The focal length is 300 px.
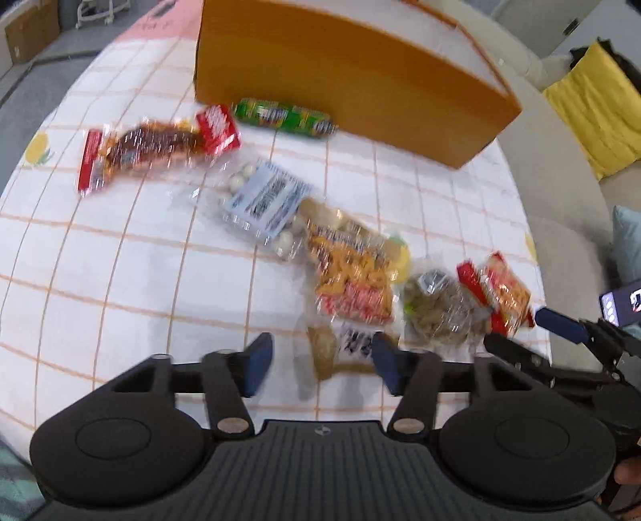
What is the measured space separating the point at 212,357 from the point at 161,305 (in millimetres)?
96

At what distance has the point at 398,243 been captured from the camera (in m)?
0.24

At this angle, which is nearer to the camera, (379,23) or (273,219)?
(273,219)

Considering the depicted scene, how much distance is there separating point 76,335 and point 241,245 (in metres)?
0.13

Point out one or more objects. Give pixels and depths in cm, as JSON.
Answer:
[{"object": "tan packet", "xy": [322, 353], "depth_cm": 17.0}]

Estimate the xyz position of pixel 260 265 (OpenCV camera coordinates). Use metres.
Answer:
(-0.041, -0.003, 0.198)

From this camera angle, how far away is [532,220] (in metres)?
0.37

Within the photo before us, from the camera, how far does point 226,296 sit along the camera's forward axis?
0.18 metres

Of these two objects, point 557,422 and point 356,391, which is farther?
point 356,391

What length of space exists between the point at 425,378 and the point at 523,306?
0.18 metres

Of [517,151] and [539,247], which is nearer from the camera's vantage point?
[539,247]

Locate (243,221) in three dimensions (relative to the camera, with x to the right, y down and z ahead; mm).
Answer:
(-50, -30, 185)

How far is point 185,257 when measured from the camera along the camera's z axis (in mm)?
183

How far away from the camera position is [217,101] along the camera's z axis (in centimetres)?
22.3

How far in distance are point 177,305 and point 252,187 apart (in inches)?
3.66

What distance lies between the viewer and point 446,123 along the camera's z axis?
243 mm

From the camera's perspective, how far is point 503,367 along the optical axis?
3.22 inches

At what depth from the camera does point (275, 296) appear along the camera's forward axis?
0.638ft
